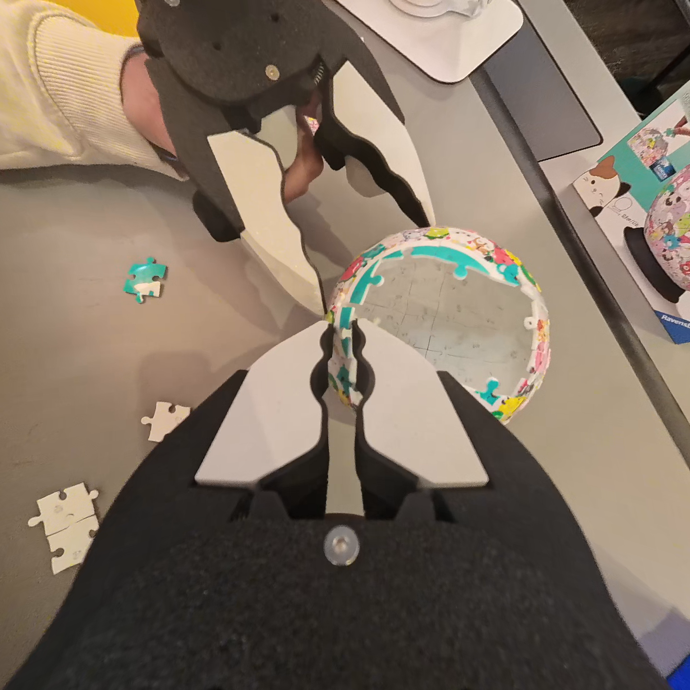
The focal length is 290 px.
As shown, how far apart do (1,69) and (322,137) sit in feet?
0.650

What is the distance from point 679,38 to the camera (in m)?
1.431

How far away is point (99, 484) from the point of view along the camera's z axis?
20.7 centimetres

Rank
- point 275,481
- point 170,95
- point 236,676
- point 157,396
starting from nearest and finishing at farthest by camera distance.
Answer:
point 236,676 → point 275,481 → point 170,95 → point 157,396

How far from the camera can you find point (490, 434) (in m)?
0.074

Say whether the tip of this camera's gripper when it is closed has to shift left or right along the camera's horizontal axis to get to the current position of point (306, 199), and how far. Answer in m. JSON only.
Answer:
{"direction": "left", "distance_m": 0.036}

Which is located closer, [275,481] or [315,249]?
[275,481]

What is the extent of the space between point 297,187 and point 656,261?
0.331 m

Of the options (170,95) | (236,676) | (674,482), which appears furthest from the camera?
(674,482)

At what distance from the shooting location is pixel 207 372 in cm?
23.1

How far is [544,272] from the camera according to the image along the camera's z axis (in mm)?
283

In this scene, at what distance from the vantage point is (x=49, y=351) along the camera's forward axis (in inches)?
8.74

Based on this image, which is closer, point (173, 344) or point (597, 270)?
point (173, 344)

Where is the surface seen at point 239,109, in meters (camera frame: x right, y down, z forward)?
(-0.049, -0.109, 0.134)

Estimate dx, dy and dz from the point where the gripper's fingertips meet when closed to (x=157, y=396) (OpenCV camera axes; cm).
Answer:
(-14.4, 5.0, 8.0)

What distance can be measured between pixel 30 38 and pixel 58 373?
0.210 metres

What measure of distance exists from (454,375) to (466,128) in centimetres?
31.2

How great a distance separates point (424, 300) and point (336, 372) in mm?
56

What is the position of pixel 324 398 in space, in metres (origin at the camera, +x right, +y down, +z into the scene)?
(-0.017, 0.044, 0.237)

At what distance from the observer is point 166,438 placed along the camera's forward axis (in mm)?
72

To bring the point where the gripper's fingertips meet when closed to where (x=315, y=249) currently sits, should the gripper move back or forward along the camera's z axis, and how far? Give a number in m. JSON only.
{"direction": "forward", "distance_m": 0.121}

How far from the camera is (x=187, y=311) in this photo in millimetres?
240

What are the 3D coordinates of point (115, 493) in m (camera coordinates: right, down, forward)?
(-0.164, 0.106, 0.207)

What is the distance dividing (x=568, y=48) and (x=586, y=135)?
0.127 metres

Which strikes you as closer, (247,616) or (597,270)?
(247,616)

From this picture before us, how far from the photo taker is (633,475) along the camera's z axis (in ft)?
0.815

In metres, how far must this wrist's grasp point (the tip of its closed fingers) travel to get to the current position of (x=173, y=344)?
0.164
